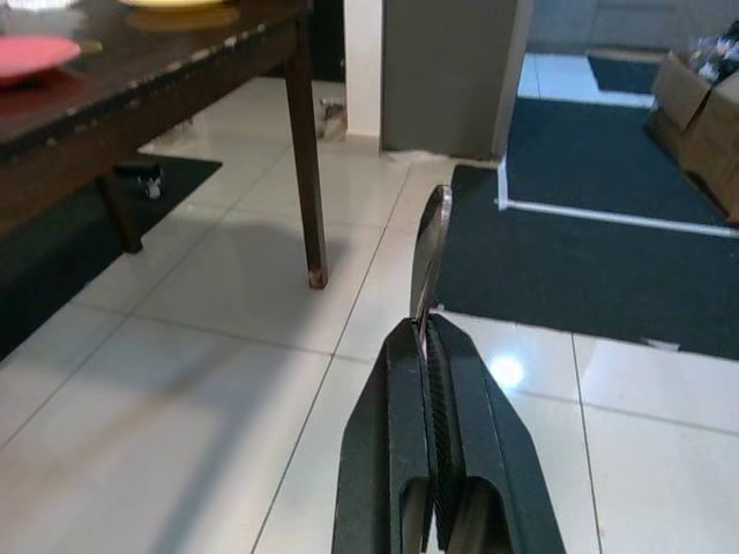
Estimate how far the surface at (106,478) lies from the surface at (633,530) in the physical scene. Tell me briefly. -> approx 91.4 cm
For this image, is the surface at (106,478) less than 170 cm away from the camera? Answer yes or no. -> Yes
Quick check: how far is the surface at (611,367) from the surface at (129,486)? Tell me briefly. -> Close to 99.3 cm.
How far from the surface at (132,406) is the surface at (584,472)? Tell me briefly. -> roughly 88.8 cm
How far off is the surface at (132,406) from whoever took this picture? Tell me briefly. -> 94.6 cm, roughly.
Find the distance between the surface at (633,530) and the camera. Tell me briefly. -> Around 76.5 cm.
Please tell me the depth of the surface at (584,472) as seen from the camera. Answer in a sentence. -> Its depth is about 84.1 cm.
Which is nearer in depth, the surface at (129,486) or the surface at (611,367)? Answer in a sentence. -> It looks like the surface at (129,486) is nearer.
